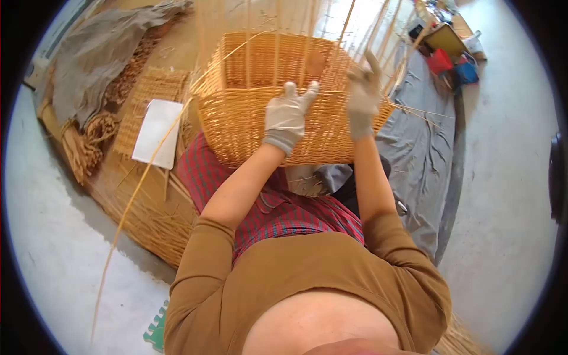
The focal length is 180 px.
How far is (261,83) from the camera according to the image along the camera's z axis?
0.872 meters

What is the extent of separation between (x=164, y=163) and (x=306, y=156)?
69.0 cm

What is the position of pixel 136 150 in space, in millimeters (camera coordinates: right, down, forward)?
(-756, -135, 696)

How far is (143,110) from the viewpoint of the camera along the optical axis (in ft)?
2.377

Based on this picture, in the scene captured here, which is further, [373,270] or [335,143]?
[335,143]

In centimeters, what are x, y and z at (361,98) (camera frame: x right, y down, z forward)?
(14.9, -15.4, 30.9)

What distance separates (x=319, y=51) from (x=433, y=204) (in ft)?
3.859

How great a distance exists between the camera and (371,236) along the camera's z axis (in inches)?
12.83

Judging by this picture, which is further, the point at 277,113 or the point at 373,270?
the point at 277,113

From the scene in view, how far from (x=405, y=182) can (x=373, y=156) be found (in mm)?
736

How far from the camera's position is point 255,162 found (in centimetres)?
35.3

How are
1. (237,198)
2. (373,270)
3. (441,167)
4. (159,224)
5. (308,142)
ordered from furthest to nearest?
(441,167) > (159,224) > (308,142) > (237,198) > (373,270)

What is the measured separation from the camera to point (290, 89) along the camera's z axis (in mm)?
356

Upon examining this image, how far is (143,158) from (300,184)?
81.8cm

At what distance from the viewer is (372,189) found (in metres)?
0.352

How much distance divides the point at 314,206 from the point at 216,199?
0.390m

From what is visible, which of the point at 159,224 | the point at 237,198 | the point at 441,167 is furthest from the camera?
the point at 441,167

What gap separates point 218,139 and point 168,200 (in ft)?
1.755

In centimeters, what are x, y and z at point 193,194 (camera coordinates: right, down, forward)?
(-24.0, 4.6, 43.8)

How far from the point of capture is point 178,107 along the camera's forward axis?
76.9cm

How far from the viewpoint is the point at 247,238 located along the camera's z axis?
490 mm

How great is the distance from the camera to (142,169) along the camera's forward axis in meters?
0.715
